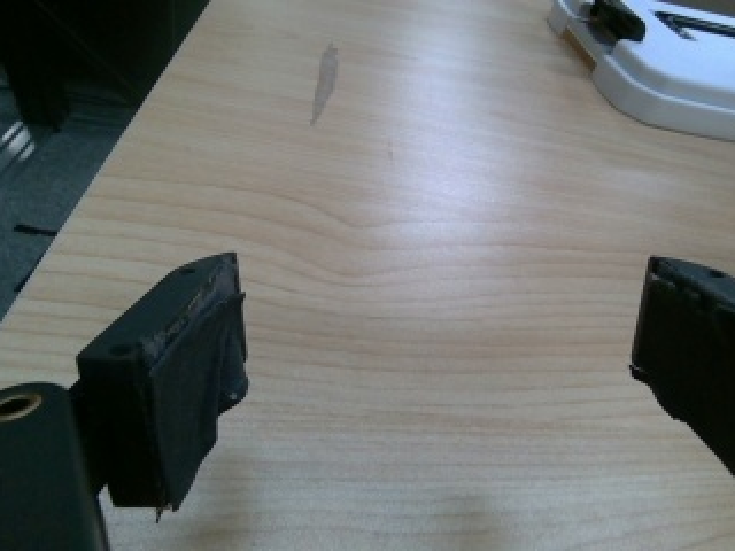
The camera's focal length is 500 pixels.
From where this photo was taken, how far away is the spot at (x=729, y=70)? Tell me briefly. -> Maybe 304mm.
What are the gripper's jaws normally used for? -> They are used for grasping and holding objects.
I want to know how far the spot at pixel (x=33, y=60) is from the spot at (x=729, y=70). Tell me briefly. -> Close to 1370mm.
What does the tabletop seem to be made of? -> Wood or wood-effect laminate
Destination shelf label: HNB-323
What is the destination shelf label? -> The destination shelf label is HNB-323.
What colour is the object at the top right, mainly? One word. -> White
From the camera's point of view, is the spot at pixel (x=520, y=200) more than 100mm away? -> Yes.
